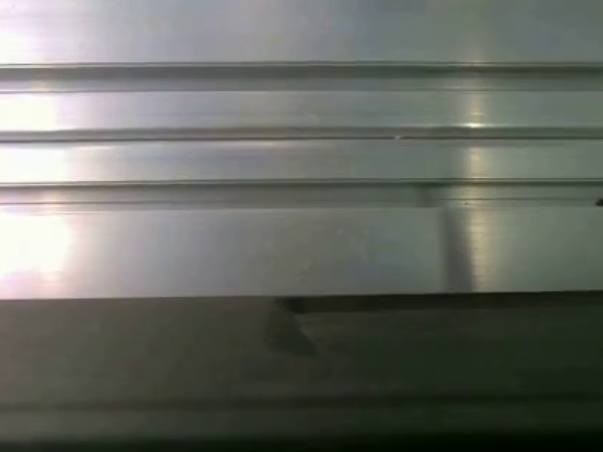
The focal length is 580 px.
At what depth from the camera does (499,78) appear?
0.207 m

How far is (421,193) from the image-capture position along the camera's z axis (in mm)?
214

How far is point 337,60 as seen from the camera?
0.200 metres

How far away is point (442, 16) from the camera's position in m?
0.203

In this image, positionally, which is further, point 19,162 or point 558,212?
point 558,212

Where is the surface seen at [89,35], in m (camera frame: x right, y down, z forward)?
(-0.071, -0.064, 0.196)

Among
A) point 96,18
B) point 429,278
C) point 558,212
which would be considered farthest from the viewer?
point 429,278

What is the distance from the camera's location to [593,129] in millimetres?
209

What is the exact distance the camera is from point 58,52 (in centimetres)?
19.5

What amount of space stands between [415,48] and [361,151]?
0.039 meters

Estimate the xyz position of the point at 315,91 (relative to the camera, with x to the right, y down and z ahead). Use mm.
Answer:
(5, -46, 202)

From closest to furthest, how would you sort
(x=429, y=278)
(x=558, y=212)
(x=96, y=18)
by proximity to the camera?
(x=96, y=18) → (x=558, y=212) → (x=429, y=278)

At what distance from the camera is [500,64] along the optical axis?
20.4cm

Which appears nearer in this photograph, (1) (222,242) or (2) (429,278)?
(1) (222,242)

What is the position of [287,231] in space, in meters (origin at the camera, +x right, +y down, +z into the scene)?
(-0.005, 0.002, 0.209)

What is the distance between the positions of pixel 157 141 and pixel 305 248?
65 mm

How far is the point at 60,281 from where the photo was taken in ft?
0.664

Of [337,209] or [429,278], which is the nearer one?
[337,209]

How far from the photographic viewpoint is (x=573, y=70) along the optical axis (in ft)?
0.681

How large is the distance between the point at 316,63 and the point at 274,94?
0.018 m

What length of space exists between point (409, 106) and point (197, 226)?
86 millimetres

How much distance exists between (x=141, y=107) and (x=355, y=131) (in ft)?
0.244

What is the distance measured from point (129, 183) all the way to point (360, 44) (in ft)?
0.304
